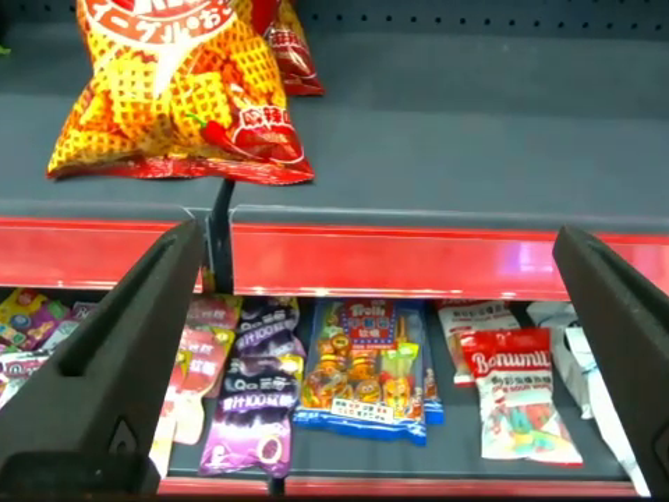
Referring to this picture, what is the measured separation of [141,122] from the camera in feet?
0.70

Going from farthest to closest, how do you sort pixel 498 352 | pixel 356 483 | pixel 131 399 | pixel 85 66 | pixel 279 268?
pixel 498 352 → pixel 356 483 → pixel 85 66 → pixel 279 268 → pixel 131 399

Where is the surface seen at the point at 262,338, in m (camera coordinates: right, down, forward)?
(-0.084, 0.104, 0.547)

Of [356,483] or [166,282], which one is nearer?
[166,282]

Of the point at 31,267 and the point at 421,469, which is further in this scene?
the point at 421,469

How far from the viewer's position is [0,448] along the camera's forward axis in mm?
64

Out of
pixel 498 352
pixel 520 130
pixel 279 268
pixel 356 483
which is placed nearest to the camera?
pixel 279 268

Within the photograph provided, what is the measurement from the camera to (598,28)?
388 millimetres

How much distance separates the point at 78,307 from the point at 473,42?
54.3cm

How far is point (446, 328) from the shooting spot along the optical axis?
21.80 inches

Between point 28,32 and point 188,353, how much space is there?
0.34 m

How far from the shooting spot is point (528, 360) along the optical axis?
0.51 metres

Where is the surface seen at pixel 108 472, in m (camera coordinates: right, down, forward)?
(-0.033, 0.032, 0.068)

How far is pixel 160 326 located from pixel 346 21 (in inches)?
14.35

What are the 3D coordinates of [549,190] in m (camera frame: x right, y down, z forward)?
(0.110, -0.031, 0.233)

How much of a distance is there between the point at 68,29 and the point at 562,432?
59.4 centimetres

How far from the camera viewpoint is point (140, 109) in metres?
0.21

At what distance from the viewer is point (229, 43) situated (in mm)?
218

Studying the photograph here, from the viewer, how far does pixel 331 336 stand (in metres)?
0.52

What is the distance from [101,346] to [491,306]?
21.43 inches

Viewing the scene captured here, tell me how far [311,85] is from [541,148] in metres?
0.15

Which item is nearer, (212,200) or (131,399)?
(131,399)

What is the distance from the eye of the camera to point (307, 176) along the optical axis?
0.23m
